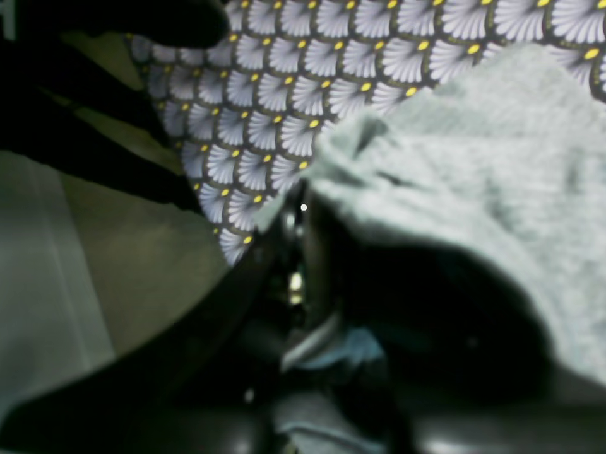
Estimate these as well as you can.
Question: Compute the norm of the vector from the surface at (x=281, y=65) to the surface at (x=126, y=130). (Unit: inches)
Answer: 48.1

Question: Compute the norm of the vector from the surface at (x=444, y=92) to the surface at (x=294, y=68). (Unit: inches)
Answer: 4.5

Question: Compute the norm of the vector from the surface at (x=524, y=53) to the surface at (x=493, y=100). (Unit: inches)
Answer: 1.3

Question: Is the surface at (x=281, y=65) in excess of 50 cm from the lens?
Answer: no

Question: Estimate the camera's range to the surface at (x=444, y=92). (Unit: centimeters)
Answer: 15.1

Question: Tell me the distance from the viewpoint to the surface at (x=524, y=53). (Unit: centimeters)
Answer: 14.7

